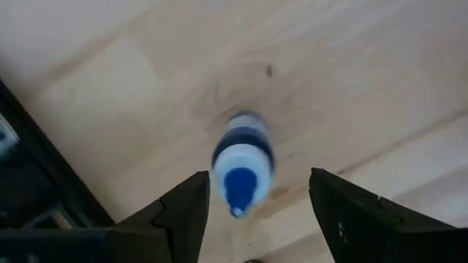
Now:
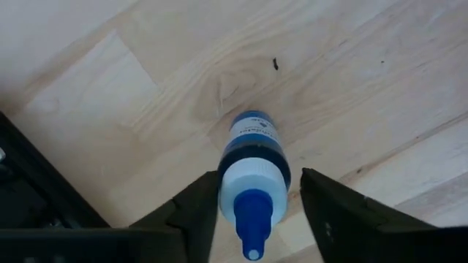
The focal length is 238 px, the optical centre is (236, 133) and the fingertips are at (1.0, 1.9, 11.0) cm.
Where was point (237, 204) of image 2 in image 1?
[226, 178]
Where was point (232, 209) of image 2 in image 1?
[222, 185]
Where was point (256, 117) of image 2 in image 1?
[249, 116]
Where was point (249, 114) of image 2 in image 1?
[243, 113]
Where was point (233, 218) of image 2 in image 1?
[223, 190]
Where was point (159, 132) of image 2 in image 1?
[161, 127]
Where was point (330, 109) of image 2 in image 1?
[319, 112]
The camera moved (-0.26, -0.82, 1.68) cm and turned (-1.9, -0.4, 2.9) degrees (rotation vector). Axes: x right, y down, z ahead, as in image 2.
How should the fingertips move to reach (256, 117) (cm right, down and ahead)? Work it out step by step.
In image 1: (249, 116)
Lens distortion: small
Corrected for the turn = (249, 116) rotated by (1.9, 0.4, -2.9) degrees = (250, 107)
Disparity in y = 107 - 117 = -10 px
Pixels from centre = 107 - 133 = -26 px
Depth = (focal length * move down - pixels from centre * move ahead) / disparity = (238 * (-0.82) - (-26) * 1.68) / (-10) = (-195.16 - (-43.68)) / (-10) = -151.48 / (-10) = 15.1 cm
Right of the camera = (x - centre x) * depth / focal length = (256 - 236) * 15.1 / 238 = 1.3 cm
Down from the camera = (y - centre y) * depth / focal length = (117 - 133) * 15.1 / 238 = -1.0 cm
From the fingertips = (right, down, depth) - fingertips = (1.3, -1.0, 15.1) - (1.0, 1.9, 11.0) = (0.3, -2.9, 4.1) cm
Between the fingers? no
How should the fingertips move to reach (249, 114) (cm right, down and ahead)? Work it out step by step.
In image 1: (243, 113)
Lens distortion: small
Corrected for the turn = (243, 113) rotated by (1.9, 0.4, -2.9) degrees = (243, 105)
Disparity in y = 105 - 114 = -9 px, too small to triangulate
Depth by eye ~ 16.7 cm
Right of the camera = (x - centre x) * depth / focal length = (249 - 236) * 16.7 / 238 = 0.9 cm
Down from the camera = (y - centre y) * depth / focal length = (114 - 133) * 16.7 / 238 = -1.3 cm
From the fingertips = (right, down, depth) - fingertips = (0.9, -1.3, 16.7) - (1.0, 1.9, 11.0) = (-0.1, -3.2, 5.7) cm
Between the fingers? no
